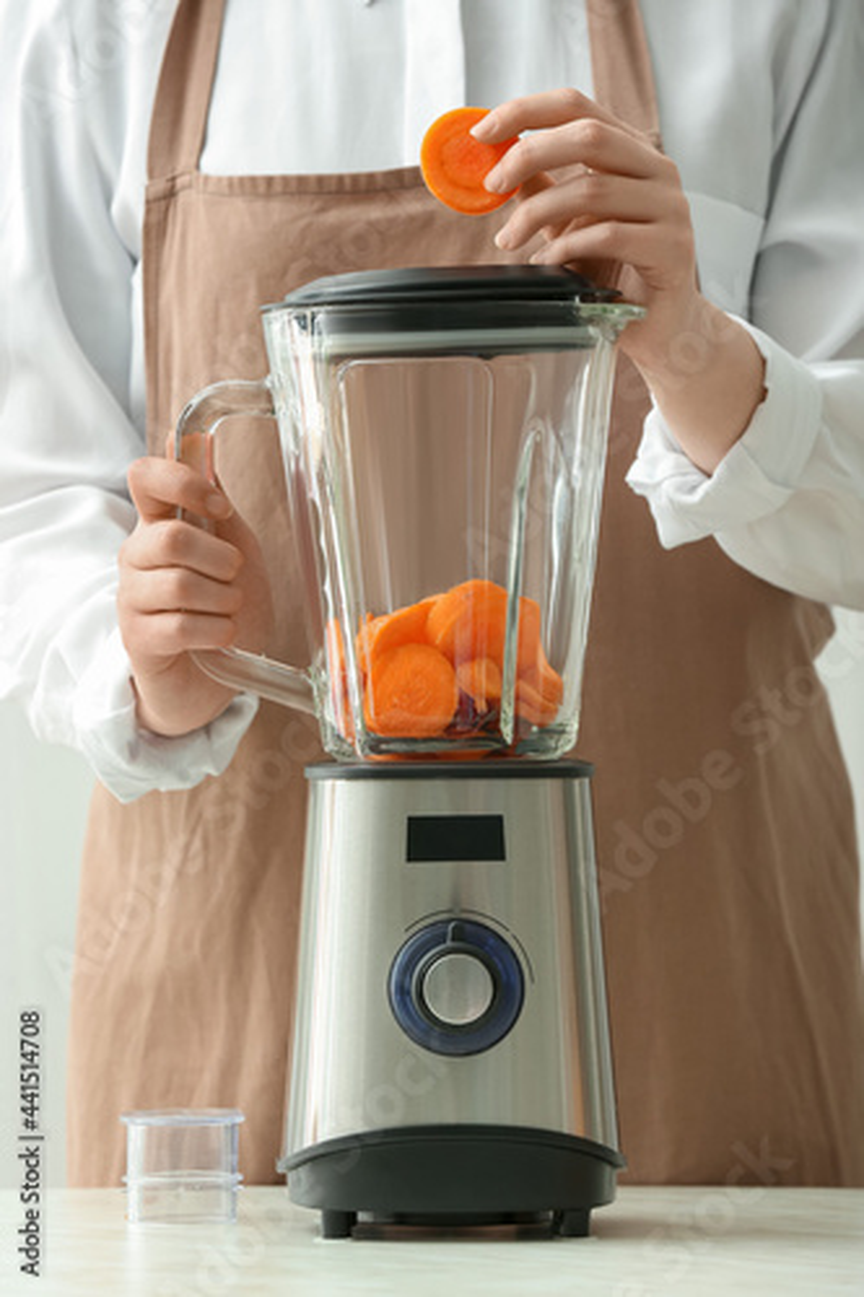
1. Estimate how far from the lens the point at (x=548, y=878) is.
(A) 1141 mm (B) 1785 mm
(A)
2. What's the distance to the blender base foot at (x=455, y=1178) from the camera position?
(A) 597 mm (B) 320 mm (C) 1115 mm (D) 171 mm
(C)
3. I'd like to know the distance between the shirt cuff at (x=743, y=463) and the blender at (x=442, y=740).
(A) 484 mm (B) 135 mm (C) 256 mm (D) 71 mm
(C)
